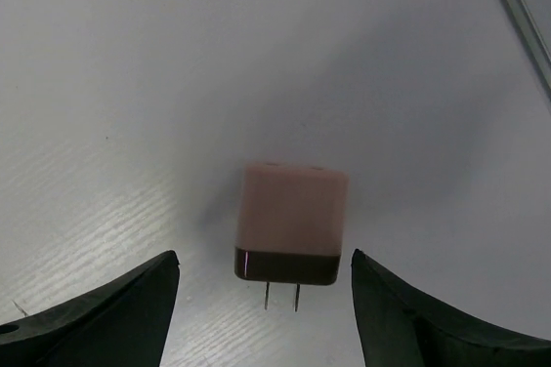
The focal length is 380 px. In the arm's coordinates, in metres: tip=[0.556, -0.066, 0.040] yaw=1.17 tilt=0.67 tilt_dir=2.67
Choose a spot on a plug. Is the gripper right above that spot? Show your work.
Plug: at (291, 216)
Going straight down, the gripper lands at: (262, 261)
Gap right in the picture ≈ 0.011 m
Gap up in the picture ≈ 0.020 m
Picture right, in the arm's axes = (cos(yaw), sin(yaw)) = (cos(1.17), sin(1.17)) = (0.390, 0.921)
Picture up, in the arm's axes = (-sin(yaw), cos(yaw)) = (-0.921, 0.390)
Move = gap right × picture right + gap up × picture up = 0.011 × (0.390, 0.921) + 0.020 × (-0.921, 0.390) = (-0.014, 0.018) m
Target = tip + move = (0.556, -0.066) + (-0.014, 0.018) = (0.542, -0.048) m
Length of the move = √((-0.014)² + 0.018²) = 0.023 m
Lined up (within 0.02 m)? 0.023 ≥ 0.02, so no
